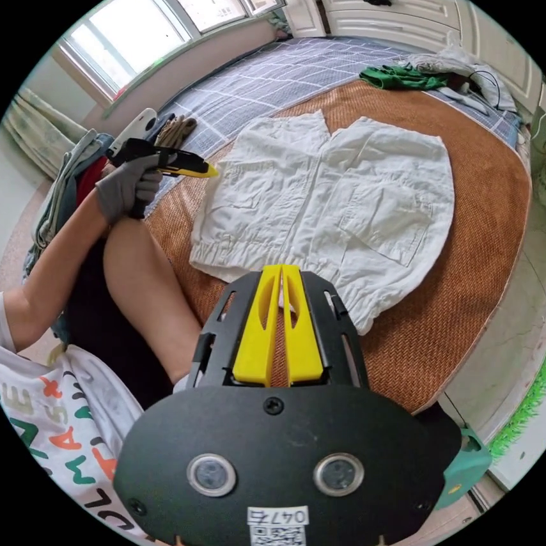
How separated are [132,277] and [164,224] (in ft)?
0.903

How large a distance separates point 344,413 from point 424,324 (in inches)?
11.54

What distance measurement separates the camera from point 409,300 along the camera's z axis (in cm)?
24.3

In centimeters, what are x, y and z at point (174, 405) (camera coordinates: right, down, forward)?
(-3.3, 4.3, 4.4)

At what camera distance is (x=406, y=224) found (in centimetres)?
26.3

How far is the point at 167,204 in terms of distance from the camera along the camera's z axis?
53.1 centimetres

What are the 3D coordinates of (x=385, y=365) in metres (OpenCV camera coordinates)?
(0.179, 0.149, 0.232)

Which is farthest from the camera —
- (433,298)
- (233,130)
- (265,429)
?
(233,130)

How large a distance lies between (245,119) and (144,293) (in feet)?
2.395

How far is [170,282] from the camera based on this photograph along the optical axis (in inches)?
13.87

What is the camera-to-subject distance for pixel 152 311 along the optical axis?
297mm

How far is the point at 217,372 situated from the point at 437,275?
1.160 ft

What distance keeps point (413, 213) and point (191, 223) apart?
0.518 meters

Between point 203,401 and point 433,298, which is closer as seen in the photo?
point 203,401

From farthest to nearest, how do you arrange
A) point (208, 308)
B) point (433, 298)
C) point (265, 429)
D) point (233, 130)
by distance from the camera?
1. point (233, 130)
2. point (208, 308)
3. point (433, 298)
4. point (265, 429)

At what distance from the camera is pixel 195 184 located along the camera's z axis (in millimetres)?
511

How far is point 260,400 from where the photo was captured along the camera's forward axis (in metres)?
0.047

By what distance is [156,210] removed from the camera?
1.802 ft

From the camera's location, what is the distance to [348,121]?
0.407m

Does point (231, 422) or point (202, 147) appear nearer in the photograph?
point (231, 422)

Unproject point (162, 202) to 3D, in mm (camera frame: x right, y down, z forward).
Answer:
(-396, -249, 550)

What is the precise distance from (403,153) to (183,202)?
2.033 ft

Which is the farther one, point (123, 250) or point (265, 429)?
point (123, 250)
